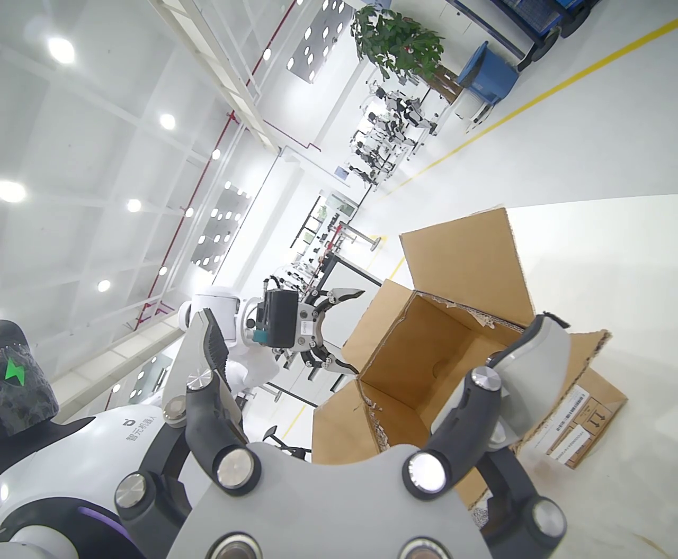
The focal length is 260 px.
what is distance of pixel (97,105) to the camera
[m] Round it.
2.24 m
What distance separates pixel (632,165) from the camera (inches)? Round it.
43 in
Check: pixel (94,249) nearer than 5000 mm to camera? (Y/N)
Y
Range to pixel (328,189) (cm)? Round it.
497 cm
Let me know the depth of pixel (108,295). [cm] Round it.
348 cm
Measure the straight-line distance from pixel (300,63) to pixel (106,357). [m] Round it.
5.70 m
